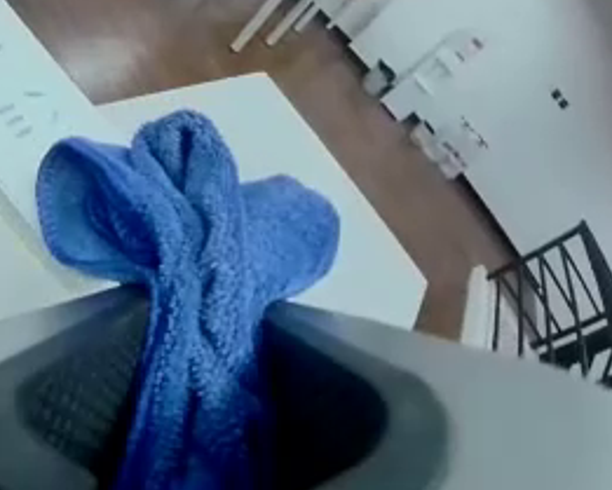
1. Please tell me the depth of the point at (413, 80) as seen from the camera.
Approximately 330.3 cm
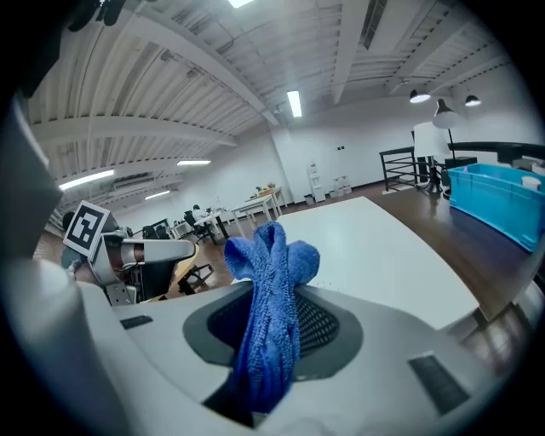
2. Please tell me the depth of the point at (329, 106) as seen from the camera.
Approximately 287.4 cm
